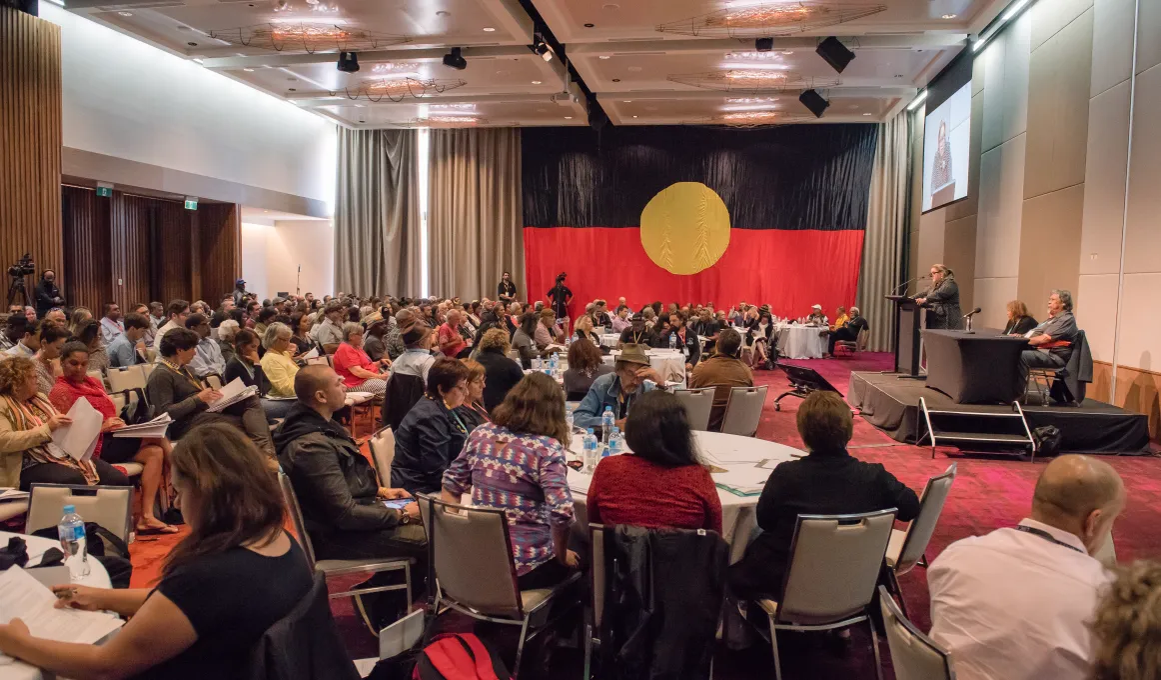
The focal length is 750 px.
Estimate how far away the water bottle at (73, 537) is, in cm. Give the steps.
Edge pixels: (68, 504), (77, 580)
True size ≈ 23.4 cm
Size in pixels = √((77 - 68)² + (580 - 504)²) = 77 px
Depth = focal length · true size / size in pixels = 750 · 23.4 / 77 = 227.9 cm
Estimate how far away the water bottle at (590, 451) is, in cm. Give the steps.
Edge pixels: (591, 430), (590, 473)
True size ≈ 19.9 cm
Size in pixels = √((591 - 590)² + (473 - 430)²) = 43 px
Depth = focal length · true size / size in pixels = 750 · 19.9 / 43 = 347.1 cm
